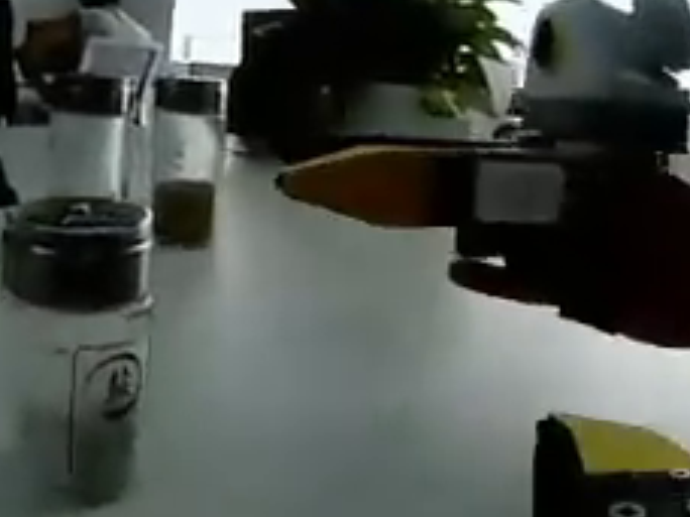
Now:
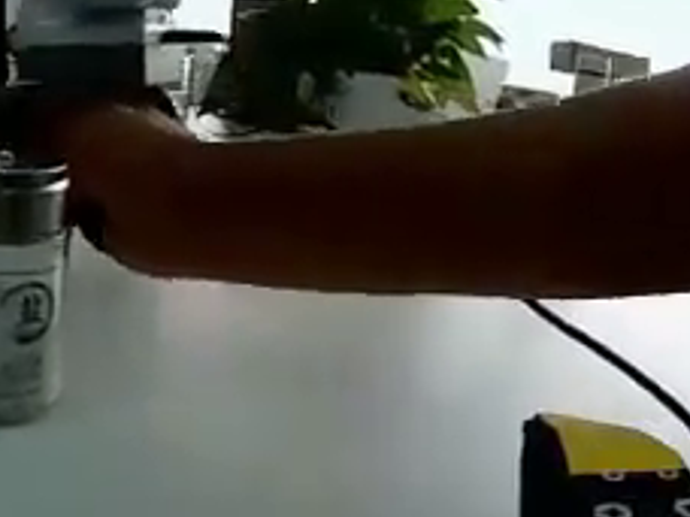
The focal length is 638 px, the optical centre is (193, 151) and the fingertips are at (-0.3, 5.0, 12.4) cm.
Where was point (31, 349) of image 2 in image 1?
[120, 424]
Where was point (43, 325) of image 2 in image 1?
[132, 398]
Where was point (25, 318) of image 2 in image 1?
[113, 393]
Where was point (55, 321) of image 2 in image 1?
[142, 392]
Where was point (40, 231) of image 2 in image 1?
[126, 297]
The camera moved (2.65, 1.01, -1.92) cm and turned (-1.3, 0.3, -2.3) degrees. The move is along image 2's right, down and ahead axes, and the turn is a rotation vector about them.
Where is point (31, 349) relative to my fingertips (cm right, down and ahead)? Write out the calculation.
Match in image 1: (120, 424)
Lens distortion: large, but it mostly cancels out here
Without the rotation = (120, 424) rotated by (1.3, -0.3, 2.3) degrees = (107, 404)
Shift in x = 107 − 31 = 76 px
Pixels from centre = 107 − 193 = -86 px
Depth = (focal length × move right − pixels from centre × move ahead) / shift = (638 × 2.65 − (-86) × (-1.92)) / 76 = (1690.7 − 165.12) / 76 = 1525.58 / 76 = 20.1 cm
Right of the camera ≈ -5.4 cm
Down from the camera ≈ 6.6 cm
From the fingertips = (right, down, depth) − fingertips = (-5.4, 6.6, 20.1) − (-0.3, 5.0, 12.4) = (-5.1, 1.6, 7.7) cm
Between the fingers? no
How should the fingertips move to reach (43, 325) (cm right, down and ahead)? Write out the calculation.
Match in image 1: (132, 398)
Lens distortion: large, but it mostly cancels out here
Without the rotation = (132, 398) rotated by (1.3, -0.3, 2.3) degrees = (120, 379)
Shift in x = 120 − 43 = 77 px
Pixels from centre = 120 − 193 = -73 px
Depth = (focal length × move right − pixels from centre × move ahead) / shift = (638 × 2.65 − (-73) × (-1.92)) / 77 = (1690.7 − 140.16) / 77 = 1550.54 / 77 = 20.1 cm
Right of the camera ≈ -4.9 cm
Down from the camera ≈ 5.7 cm
From the fingertips = (right, down, depth) − fingertips = (-4.9, 5.7, 20.1) − (-0.3, 5.0, 12.4) = (-4.6, 0.7, 7.7) cm
Between the fingers? no
